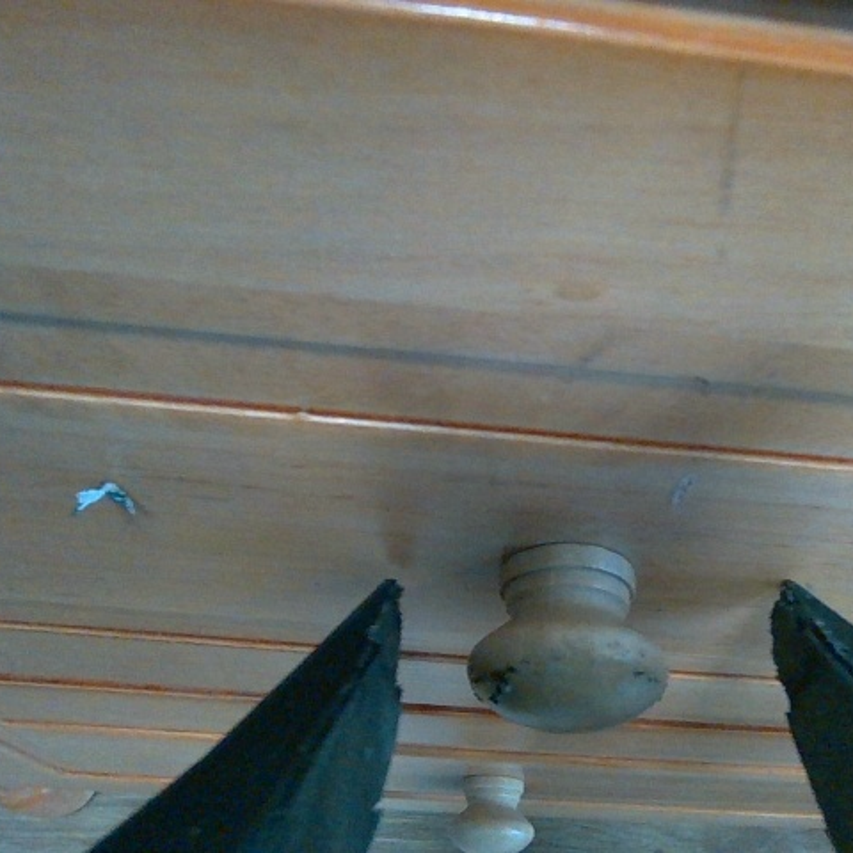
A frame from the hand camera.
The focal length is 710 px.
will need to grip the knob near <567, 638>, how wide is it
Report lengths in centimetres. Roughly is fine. 2cm
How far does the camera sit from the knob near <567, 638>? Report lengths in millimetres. 81mm
